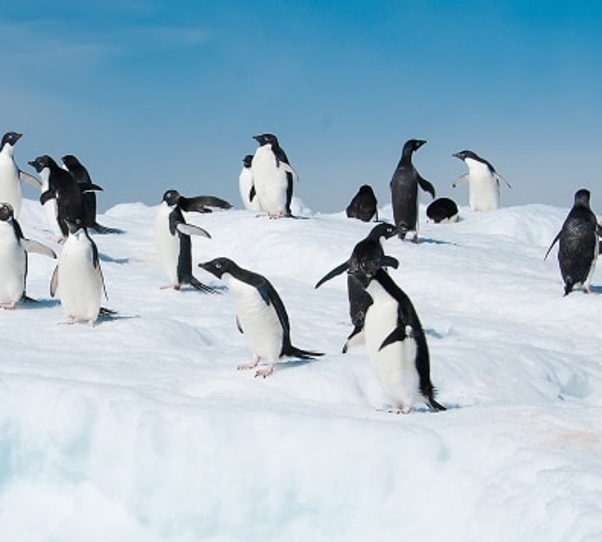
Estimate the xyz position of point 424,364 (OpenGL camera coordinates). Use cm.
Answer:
(73, -55, -705)

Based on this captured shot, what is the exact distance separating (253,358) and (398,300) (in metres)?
1.25

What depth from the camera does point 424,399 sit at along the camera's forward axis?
7092mm

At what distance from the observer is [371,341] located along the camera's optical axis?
23.5 ft

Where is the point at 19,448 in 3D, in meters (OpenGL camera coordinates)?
(-1.61, -1.01, -6.66)

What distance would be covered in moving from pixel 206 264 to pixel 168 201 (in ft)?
10.8

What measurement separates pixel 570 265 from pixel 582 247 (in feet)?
0.67

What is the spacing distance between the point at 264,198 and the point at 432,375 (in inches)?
323

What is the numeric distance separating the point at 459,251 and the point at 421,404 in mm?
7209

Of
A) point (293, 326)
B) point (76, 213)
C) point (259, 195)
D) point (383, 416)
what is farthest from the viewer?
point (259, 195)

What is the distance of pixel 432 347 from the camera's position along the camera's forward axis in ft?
28.0

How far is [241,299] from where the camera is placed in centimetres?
759

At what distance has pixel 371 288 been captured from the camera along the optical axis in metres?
7.27

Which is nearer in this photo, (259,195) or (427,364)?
(427,364)

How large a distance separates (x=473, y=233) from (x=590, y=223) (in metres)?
6.19

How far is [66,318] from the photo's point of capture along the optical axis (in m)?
9.42

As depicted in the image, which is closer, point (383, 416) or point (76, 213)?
point (383, 416)

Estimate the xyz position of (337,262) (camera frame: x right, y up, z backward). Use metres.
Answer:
(0.40, 0.09, -12.98)

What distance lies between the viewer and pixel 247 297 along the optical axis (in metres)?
7.58

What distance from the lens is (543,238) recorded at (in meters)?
18.3

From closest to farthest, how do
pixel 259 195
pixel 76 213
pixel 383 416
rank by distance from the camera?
1. pixel 383 416
2. pixel 76 213
3. pixel 259 195

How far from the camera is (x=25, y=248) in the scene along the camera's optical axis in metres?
10.1

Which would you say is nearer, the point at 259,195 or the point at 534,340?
the point at 534,340
